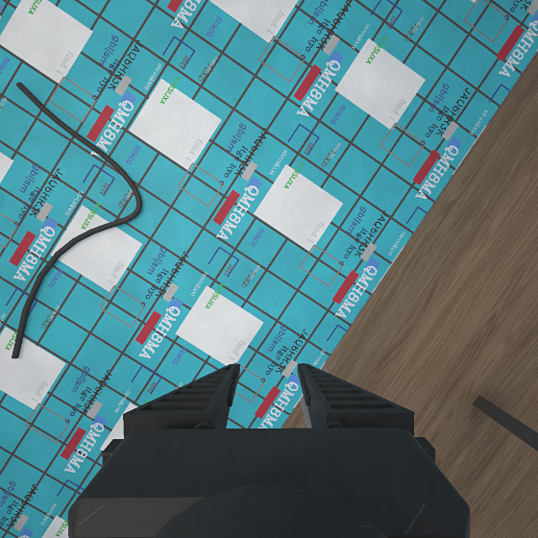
Prompt: Vertical offset of point (286, 237) w.r.t. gripper axis, tool frame. Measure in centimetres.
Response: 7.8 cm up

Prompt: How far past the fingertips, in the pointing direction, is point (257, 379), in centimetres?
Response: 17.2 cm

Prompt: gripper pushed 41 cm where it points... still short of point (292, 41)?
Response: No

Prompt: Exercise: find the lateral displacement from the fingertips to point (257, 379). Measure in centimetres.
Response: 1.2 cm left

Prompt: Quick check: fingertips to point (286, 237), along the approach axis, how far, in centimetres?
Response: 17.1 cm

Prompt: How far laterally do the gripper fingers have to travel to be aligned with point (292, 41), in centimetres?
Response: 2.6 cm right

Prompt: In the gripper's frame, where vertically is point (257, 379) compared with the gripper's line of pointing, in centimetres?
Response: 8.8 cm down

Prompt: How much lateral travel brings the tool tip in line with point (286, 237), in centimetres?
Response: 2.1 cm right

